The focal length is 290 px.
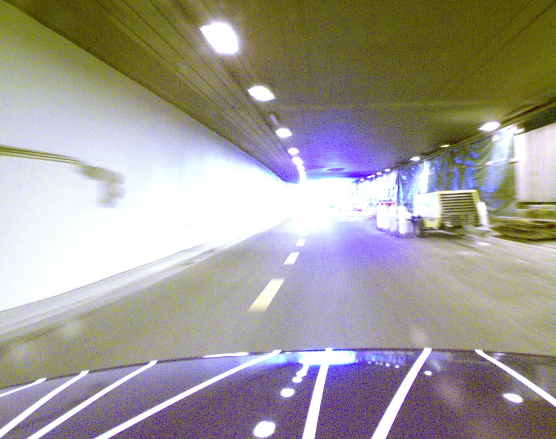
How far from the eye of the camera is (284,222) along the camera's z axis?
22.9m

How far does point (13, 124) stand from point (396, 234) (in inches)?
437

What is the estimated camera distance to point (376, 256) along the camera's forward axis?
7964 mm

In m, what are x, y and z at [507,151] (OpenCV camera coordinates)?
(9.04, -2.66, 9.95)

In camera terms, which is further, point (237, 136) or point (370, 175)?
point (370, 175)

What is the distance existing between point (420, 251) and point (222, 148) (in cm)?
919

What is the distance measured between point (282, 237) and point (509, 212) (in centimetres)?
957

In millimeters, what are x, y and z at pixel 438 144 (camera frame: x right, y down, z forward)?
(8695, -4027, 14335)

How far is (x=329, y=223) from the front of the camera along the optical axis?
20334 mm

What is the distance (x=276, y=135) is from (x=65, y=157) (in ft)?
22.8

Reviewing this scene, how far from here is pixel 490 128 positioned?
1007 centimetres

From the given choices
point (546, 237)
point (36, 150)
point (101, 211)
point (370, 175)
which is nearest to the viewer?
point (36, 150)

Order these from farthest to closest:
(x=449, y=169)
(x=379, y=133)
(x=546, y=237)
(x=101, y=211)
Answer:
(x=449, y=169) > (x=379, y=133) > (x=546, y=237) > (x=101, y=211)

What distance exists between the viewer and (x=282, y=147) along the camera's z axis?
48.3 feet

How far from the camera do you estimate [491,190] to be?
10935 millimetres

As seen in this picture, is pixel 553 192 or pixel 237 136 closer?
pixel 553 192

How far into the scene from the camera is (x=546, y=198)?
808cm

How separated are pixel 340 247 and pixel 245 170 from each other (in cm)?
871

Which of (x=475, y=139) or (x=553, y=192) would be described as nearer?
(x=553, y=192)

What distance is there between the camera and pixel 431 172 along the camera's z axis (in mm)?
17827

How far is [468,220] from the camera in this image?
828 centimetres

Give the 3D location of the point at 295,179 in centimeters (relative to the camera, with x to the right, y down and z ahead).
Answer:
(267, -527, 3847)

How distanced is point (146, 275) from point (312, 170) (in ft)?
70.2
